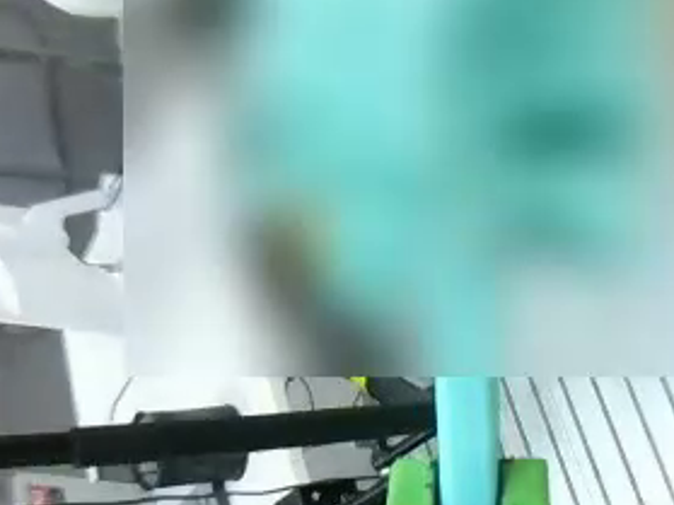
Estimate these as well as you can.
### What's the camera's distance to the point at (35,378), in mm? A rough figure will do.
3344

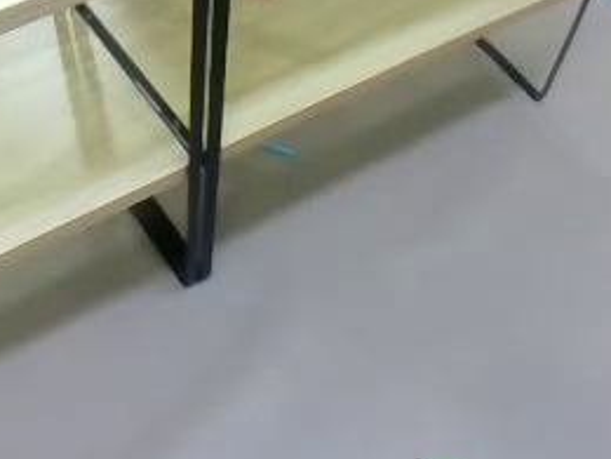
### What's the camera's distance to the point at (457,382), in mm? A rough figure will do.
666

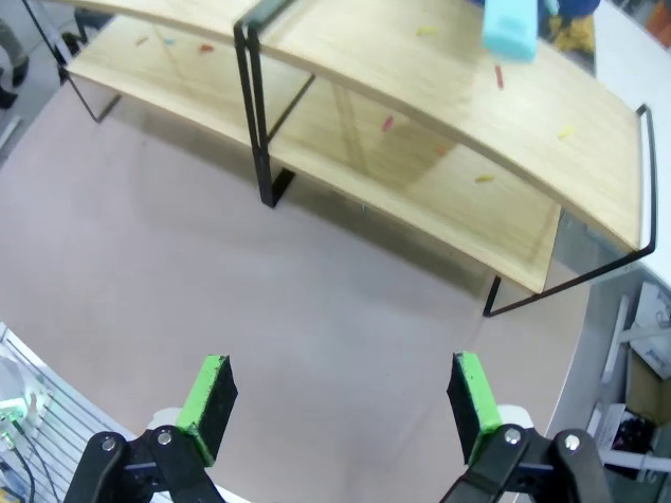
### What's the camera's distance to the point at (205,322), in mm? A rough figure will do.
552

